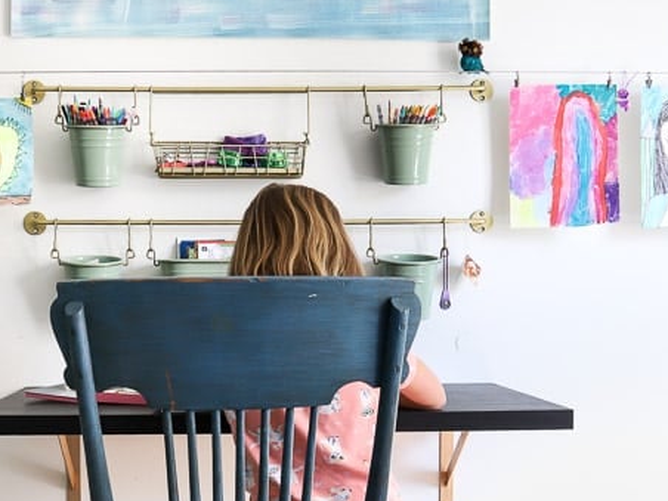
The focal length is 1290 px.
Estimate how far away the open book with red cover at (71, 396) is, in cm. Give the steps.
Endpoints: (22, 392), (143, 398)
Physical span ≈ 21.0 cm
Span in pixels = √((143 − 22)² + (398 − 392)²) = 121 px
Depth = focal length × physical span ÷ span in pixels = 1290 × 21.0 ÷ 121 = 223.9 cm
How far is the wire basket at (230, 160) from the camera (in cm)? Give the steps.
Endpoints: (154, 157), (305, 157)
Physical span ≈ 29.2 cm
Span in pixels = 305 − 154 = 151 px
Depth = focal length × physical span ÷ span in pixels = 1290 × 29.2 ÷ 151 = 249.5 cm
